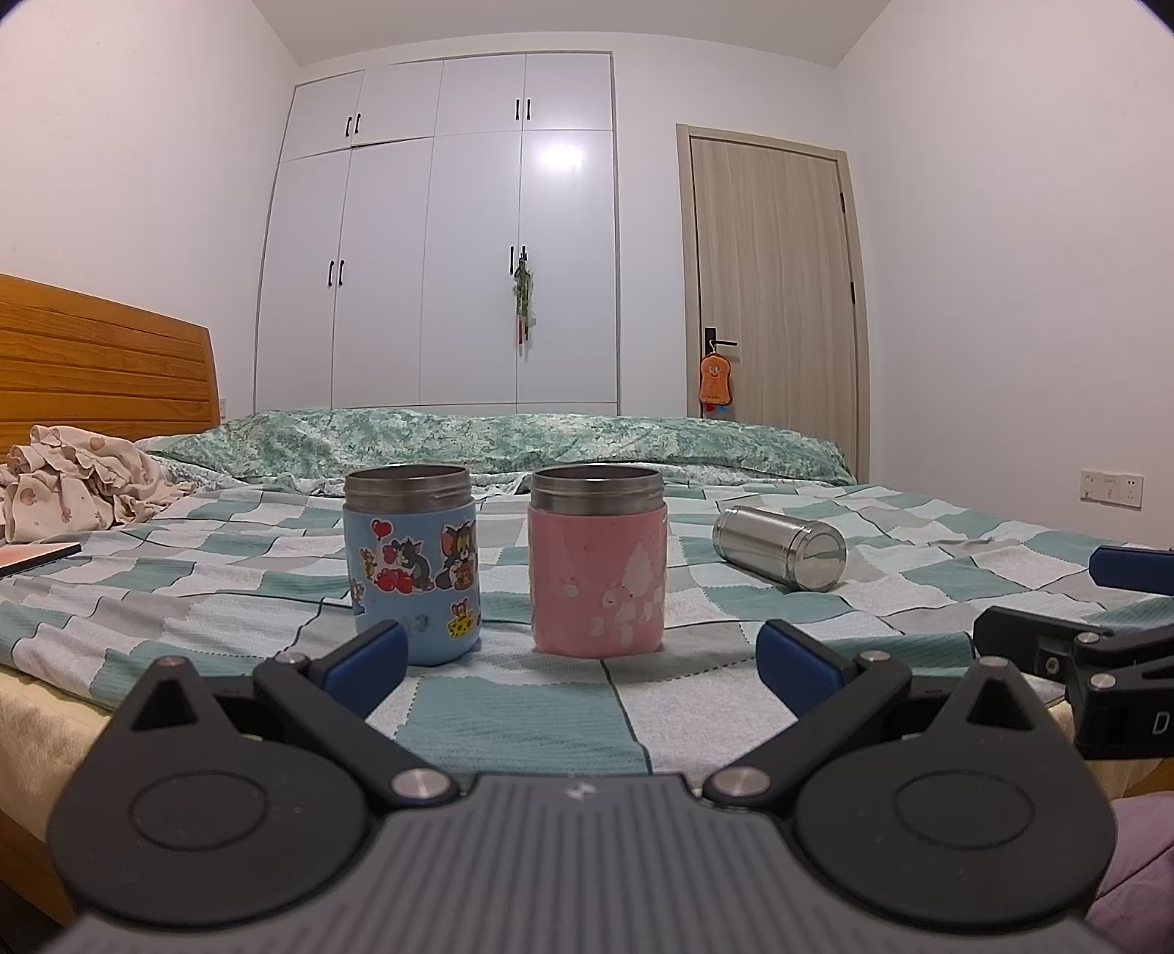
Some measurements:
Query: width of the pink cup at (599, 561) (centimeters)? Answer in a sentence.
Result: In reality, the pink cup at (599, 561) is 7.7 centimeters wide.
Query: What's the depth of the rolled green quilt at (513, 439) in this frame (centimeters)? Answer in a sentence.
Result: The rolled green quilt at (513, 439) sits 120.6 centimeters from the camera.
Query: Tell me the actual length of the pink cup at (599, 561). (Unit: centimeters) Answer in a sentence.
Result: The overall length of the pink cup at (599, 561) works out to 11.5 centimeters.
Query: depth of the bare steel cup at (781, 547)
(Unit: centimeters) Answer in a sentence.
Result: In camera coordinates, the bare steel cup at (781, 547) has a depth of 46.5 centimeters.
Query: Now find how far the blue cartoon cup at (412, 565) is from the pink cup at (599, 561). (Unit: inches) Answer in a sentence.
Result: The distance separating the pink cup at (599, 561) and the blue cartoon cup at (412, 565) is roughly 4.0 inches.
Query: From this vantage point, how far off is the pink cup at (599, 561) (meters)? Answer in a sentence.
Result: Measured from the camera, the pink cup at (599, 561) is 0.290 meters away.
